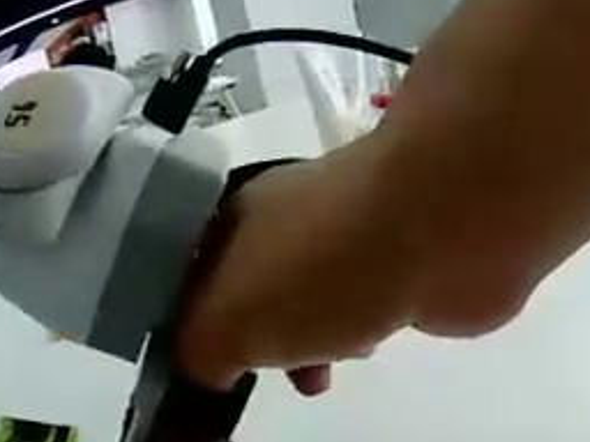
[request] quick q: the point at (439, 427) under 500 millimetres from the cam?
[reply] yes
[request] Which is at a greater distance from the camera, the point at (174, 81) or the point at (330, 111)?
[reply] the point at (330, 111)
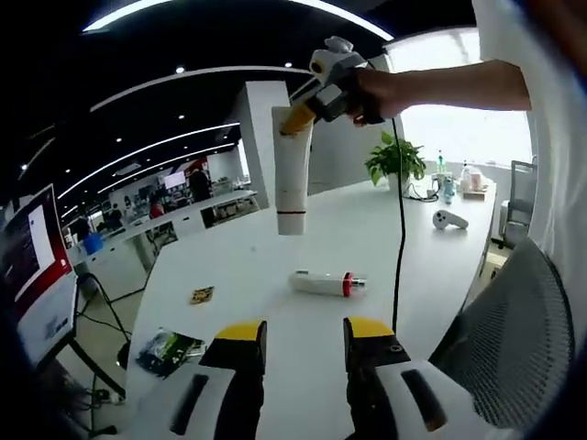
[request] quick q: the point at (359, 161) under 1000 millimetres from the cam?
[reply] no
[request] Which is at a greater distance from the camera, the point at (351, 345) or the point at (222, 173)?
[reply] the point at (222, 173)
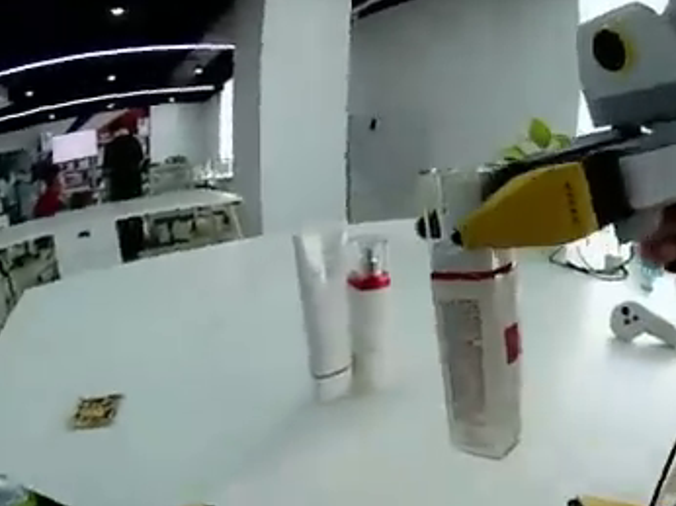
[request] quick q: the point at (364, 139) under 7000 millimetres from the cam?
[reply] yes
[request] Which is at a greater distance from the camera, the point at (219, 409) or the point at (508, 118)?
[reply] the point at (508, 118)
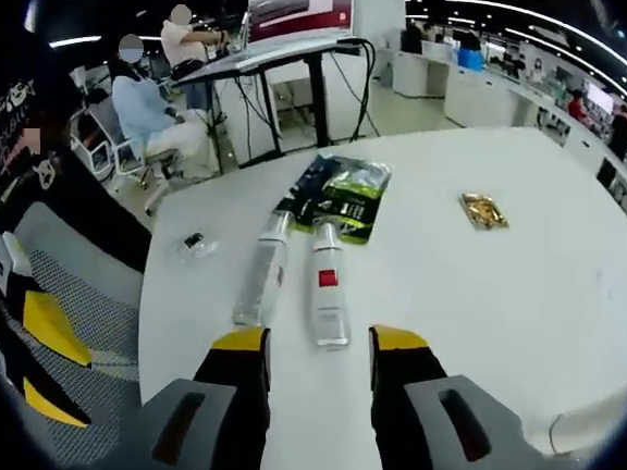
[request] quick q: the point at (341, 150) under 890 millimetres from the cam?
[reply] yes
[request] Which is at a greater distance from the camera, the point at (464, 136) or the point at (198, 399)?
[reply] the point at (464, 136)
